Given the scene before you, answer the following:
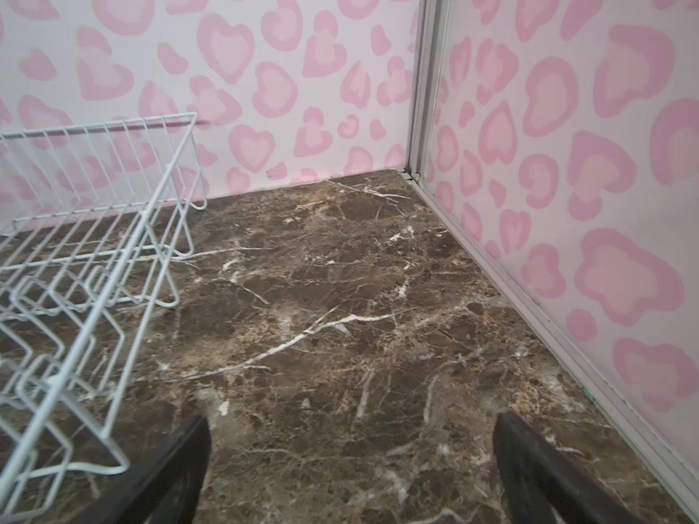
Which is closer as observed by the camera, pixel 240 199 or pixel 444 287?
pixel 444 287

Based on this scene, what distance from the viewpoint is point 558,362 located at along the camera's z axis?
0.876ft

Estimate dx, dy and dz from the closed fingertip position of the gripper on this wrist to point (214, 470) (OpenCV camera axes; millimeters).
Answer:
(-97, 92, 119)

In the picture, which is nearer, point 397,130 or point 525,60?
point 525,60

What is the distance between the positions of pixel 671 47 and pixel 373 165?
1.329ft

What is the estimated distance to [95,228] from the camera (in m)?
0.435

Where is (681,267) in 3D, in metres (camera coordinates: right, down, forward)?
(0.267, 0.004, 0.235)

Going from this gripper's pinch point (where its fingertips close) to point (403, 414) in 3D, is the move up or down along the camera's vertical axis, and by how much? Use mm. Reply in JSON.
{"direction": "down", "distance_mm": 65}

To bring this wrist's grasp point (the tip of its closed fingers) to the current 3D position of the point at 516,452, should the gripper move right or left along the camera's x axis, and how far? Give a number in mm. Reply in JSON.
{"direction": "right", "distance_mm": 45}

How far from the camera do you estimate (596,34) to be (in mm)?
263

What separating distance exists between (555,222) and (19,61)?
67.1 cm

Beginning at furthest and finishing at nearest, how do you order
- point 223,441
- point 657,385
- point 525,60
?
point 525,60 > point 657,385 > point 223,441

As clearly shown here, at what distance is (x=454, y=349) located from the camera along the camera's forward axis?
0.913ft

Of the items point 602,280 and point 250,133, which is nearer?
point 602,280

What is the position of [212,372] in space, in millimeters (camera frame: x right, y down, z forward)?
(-125, 94, 267)

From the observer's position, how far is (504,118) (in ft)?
1.234

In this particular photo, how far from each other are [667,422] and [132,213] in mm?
695

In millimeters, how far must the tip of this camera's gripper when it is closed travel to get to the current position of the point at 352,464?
149

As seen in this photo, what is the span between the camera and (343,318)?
12.03 inches

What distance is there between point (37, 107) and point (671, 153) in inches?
27.43

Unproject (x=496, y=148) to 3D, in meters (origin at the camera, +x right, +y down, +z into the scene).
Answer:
(0.200, -0.144, 0.399)

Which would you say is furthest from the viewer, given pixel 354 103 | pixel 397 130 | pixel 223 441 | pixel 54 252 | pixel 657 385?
pixel 397 130

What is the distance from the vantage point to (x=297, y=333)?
295 mm

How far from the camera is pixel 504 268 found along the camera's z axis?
0.421 m

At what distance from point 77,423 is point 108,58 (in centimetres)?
41.0

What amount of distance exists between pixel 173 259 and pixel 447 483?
0.374m

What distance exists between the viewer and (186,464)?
0.275 feet
